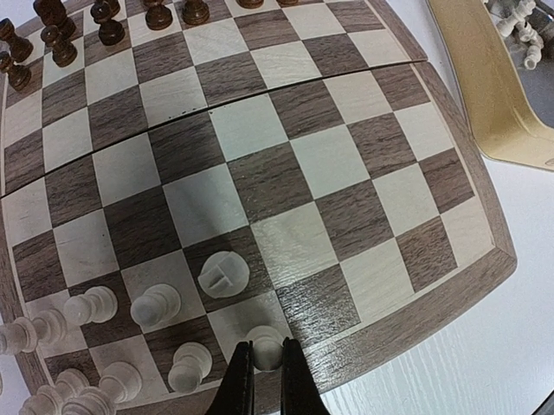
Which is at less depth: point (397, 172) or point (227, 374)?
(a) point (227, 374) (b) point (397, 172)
a
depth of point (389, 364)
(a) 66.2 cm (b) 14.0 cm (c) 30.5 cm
b
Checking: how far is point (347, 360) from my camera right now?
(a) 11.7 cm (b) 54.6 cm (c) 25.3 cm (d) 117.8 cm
a
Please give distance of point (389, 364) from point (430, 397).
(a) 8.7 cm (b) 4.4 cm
b
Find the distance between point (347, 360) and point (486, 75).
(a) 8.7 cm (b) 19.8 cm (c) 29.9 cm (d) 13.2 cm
b
